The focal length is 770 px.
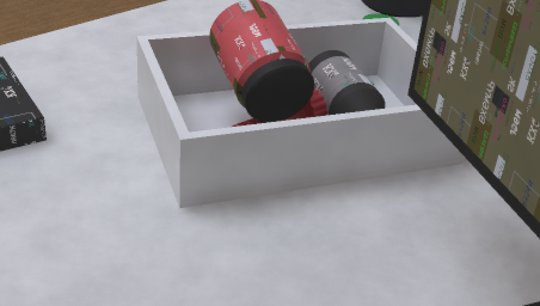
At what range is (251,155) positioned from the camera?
0.699m

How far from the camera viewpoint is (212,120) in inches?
32.52

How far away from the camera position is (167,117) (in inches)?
27.77

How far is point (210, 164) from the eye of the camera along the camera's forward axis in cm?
68.9

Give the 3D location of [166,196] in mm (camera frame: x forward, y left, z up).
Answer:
(719, 95, -40)

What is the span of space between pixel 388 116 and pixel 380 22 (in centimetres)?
20.7

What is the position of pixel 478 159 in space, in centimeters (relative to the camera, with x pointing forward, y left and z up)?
(57.1, -15.7, -0.5)

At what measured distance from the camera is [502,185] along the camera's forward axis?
1.793 ft

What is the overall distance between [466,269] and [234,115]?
307 millimetres

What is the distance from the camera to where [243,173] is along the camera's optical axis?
2.321 ft

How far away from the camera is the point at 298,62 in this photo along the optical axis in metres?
0.719

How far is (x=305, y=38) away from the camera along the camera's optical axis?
2.867ft
